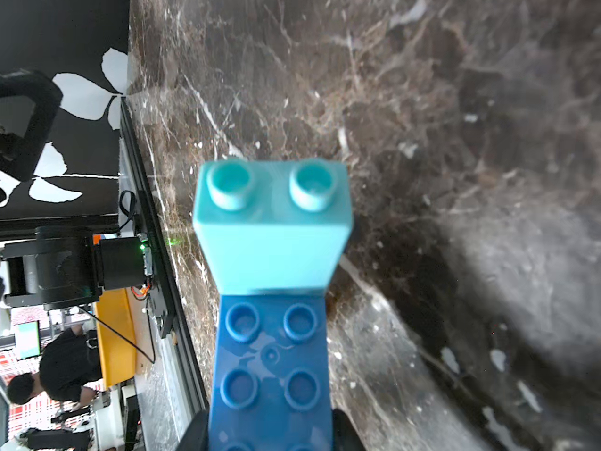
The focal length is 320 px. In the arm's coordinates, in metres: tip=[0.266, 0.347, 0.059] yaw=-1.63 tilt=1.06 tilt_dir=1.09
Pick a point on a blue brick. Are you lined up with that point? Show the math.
Blue brick: at (269, 395)
Spot straight below the gripper: (373, 382)
Gap right in the picture ~ 0.011 m, after correcting for the viewing angle (in raw pixels, the point is left of the landing spot)
Gap up in the picture ~ 0.016 m, after correcting for the viewing angle (in raw pixels, the point is below the landing spot)
Picture right, in the arm's axes = (cos(yaw), sin(yaw)) = (cos(-1.63), sin(-1.63)) = (-0.059, -0.998)
Picture up, in the arm's axes = (-sin(yaw), cos(yaw)) = (0.998, -0.059)
Move = gap right * picture right + gap up * picture up = 0.011 * (-0.059, -0.998) + 0.016 * (0.998, -0.059) = (0.015, -0.012) m
New position = tip + move = (0.266, 0.347) + (0.015, -0.012) = (0.281, 0.335) m
Distance to move = sqrt(0.015**2 + (-0.012)**2) = 0.019 m
Lined up (within 0.02 m)? 0.019 < 0.02, so yes
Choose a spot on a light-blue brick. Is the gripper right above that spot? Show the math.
Light-blue brick: at (272, 228)
Spot straight below the gripper: (373, 382)
Gap right in the picture ~ 0.024 m, after correcting for the viewing angle (in raw pixels, the point is left of the landing spot)
Gap up in the picture ~ 0.057 m
Picture right, in the arm's axes = (cos(yaw), sin(yaw)) = (cos(-1.63), sin(-1.63)) = (-0.059, -0.998)
Picture up, in the arm's axes = (-sin(yaw), cos(yaw)) = (0.998, -0.059)
Move = gap right * picture right + gap up * picture up = 0.024 * (-0.059, -0.998) + 0.057 * (0.998, -0.059) = (0.055, -0.027) m
New position = tip + move = (0.266, 0.347) + (0.055, -0.027) = (0.321, 0.320) m
Distance to move = sqrt(0.055**2 + (-0.027)**2) = 0.061 m
Lined up (within 0.02 m)? 0.061 >= 0.02, so no
